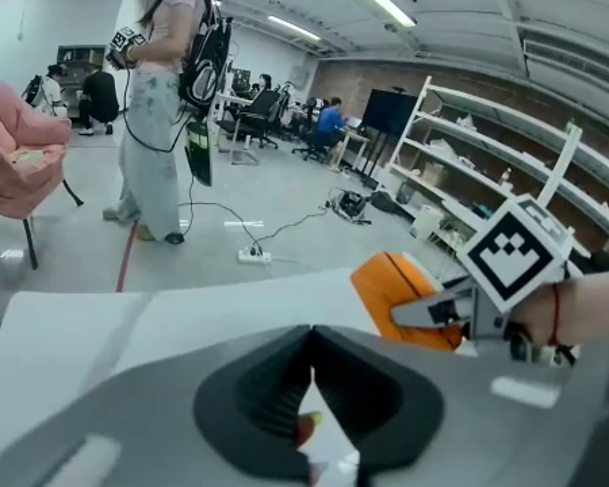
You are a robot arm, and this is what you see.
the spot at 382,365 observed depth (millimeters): 71
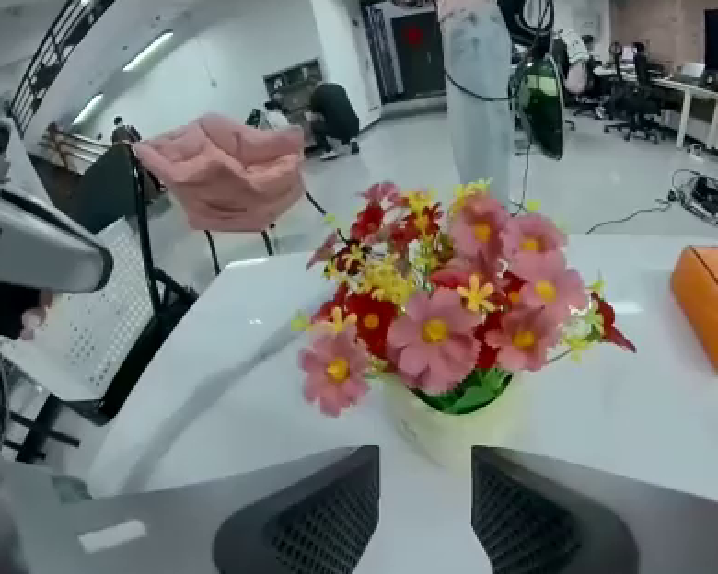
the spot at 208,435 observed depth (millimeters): 289
